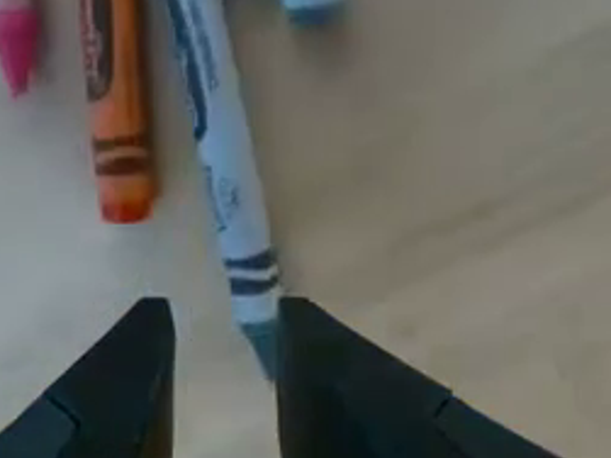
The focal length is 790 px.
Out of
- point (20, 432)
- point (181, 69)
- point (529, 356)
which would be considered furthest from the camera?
point (529, 356)

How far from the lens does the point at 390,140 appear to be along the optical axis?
0.408 ft

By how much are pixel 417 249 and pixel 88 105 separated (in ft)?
0.186

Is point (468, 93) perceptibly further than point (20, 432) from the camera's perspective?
Yes

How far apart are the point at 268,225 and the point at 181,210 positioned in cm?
1.5

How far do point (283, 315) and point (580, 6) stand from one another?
0.201ft

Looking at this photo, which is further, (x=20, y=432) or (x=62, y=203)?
(x=62, y=203)

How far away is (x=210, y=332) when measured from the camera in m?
0.137

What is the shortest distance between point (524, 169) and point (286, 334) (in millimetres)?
52

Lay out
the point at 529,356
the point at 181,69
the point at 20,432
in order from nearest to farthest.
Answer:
1. the point at 20,432
2. the point at 181,69
3. the point at 529,356

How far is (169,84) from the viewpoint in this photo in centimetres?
12.1

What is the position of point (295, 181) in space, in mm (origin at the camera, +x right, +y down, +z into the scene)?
(-2, -8, 127)

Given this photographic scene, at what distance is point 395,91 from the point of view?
4.80 inches

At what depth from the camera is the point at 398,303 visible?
5.26 inches

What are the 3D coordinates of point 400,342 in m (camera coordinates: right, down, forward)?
(0.015, 0.019, 0.136)

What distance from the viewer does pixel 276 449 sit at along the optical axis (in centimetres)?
14.4

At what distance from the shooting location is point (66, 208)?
0.425 ft

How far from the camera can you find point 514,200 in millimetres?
127

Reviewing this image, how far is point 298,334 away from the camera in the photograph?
3.61 inches

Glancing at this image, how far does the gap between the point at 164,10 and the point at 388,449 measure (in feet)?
0.248

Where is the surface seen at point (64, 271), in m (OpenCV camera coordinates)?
(-0.042, 0.008, 0.134)

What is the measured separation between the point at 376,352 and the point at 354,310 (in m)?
0.046

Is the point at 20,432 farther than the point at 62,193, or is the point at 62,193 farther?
the point at 62,193
